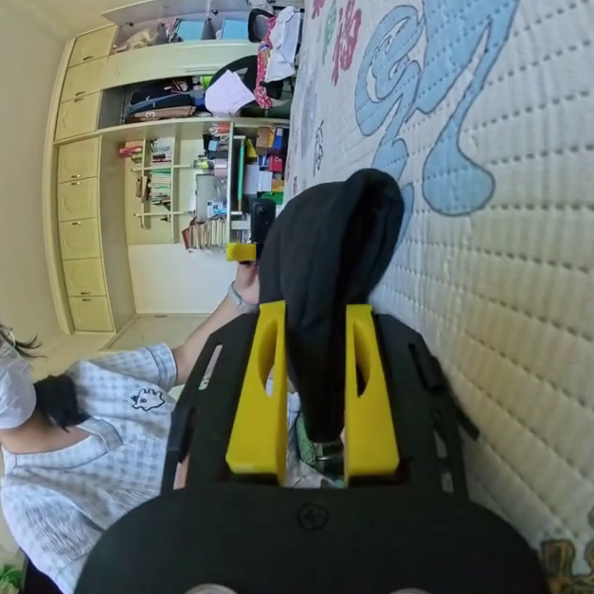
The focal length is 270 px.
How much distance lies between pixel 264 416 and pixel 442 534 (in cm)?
5.4

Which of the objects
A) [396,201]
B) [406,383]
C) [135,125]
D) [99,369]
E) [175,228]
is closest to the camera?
[406,383]

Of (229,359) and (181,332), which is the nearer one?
(229,359)

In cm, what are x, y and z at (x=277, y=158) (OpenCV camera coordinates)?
(-21.4, -137.6, 246.0)

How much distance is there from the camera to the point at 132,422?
1.190 feet

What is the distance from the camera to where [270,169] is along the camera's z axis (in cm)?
248.6

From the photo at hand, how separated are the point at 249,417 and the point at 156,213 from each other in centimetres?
310.6

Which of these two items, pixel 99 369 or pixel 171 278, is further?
pixel 171 278

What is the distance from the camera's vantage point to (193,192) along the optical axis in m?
2.61

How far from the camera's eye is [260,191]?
2512 millimetres

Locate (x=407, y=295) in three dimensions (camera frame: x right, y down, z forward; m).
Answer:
(0.050, -0.001, 0.114)

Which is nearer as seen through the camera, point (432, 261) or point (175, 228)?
point (432, 261)

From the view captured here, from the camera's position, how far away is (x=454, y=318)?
81 mm

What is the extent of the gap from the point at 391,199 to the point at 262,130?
246.2 cm

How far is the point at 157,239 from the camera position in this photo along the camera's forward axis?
9.063 feet

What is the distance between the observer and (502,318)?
5.9 cm

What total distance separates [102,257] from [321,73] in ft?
9.23

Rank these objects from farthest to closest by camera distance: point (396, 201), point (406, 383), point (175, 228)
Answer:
1. point (175, 228)
2. point (396, 201)
3. point (406, 383)

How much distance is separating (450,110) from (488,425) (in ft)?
0.36

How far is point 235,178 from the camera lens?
2.32 metres

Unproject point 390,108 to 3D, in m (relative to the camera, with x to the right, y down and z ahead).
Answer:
(0.049, -0.104, 0.120)

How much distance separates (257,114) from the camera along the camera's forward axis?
2025 millimetres

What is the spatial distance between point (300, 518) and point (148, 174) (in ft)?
10.42
